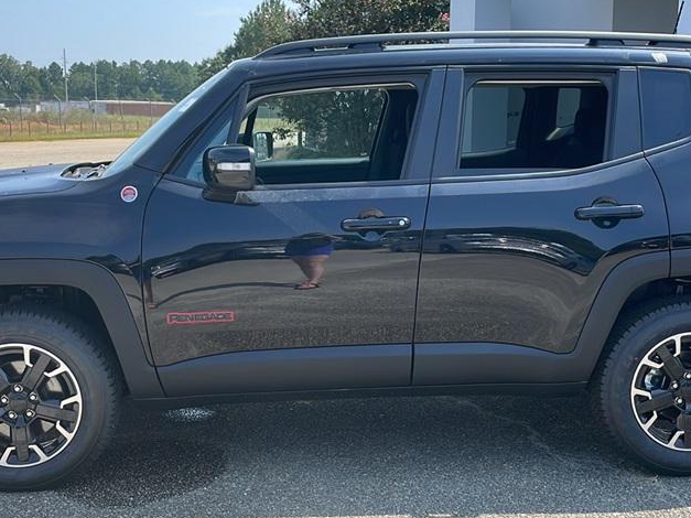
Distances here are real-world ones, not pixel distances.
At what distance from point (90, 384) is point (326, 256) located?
43.9 inches

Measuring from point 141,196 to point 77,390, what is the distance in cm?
85

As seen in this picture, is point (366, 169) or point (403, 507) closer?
point (403, 507)

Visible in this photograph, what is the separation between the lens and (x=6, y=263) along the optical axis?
12.5 feet

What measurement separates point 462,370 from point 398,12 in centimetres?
1433

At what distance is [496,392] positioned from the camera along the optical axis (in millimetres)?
4125

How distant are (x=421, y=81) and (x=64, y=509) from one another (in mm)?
2348

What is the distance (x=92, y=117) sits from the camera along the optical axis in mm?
58362

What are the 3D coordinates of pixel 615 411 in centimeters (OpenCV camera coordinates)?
(118, 66, 407)

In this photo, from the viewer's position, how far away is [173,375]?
3939mm

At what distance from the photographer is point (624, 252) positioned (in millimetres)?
3975

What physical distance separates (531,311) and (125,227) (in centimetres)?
173

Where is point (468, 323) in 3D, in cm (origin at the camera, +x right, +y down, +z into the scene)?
(53, 27, 399)

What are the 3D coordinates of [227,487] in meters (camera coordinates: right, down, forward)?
(-0.51, 0.98, 4.02)

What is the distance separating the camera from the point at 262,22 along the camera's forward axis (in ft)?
70.5

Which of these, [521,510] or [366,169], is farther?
[366,169]

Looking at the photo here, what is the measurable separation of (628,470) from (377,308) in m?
1.38

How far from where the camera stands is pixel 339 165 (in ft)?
15.7

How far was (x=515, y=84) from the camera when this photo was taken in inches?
166

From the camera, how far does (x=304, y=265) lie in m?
3.87
